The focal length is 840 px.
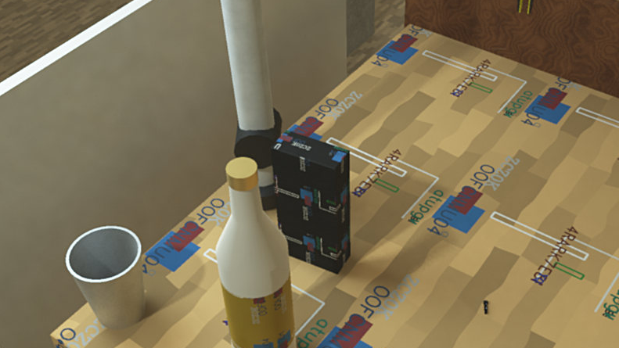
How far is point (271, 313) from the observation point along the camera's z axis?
90.1 centimetres

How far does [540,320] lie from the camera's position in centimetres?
102.4

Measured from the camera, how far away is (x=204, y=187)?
146.4 cm

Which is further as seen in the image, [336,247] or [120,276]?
[336,247]

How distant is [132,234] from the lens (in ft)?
3.31

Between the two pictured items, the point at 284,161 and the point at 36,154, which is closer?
the point at 284,161

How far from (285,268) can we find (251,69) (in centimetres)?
27.8

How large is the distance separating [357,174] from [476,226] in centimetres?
19.3

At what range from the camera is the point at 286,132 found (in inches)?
39.82

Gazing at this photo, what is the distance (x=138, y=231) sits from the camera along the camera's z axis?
1358 mm

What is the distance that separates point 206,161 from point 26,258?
37.2 cm

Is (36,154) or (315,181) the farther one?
(36,154)

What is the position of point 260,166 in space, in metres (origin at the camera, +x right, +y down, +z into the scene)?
(-0.066, -0.009, 1.127)

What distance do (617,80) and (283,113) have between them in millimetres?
596

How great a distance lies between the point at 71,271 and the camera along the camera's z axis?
967mm

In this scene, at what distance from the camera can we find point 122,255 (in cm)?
104.1

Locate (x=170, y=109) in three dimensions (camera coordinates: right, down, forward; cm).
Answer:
(-21.7, -10.0, 130.2)

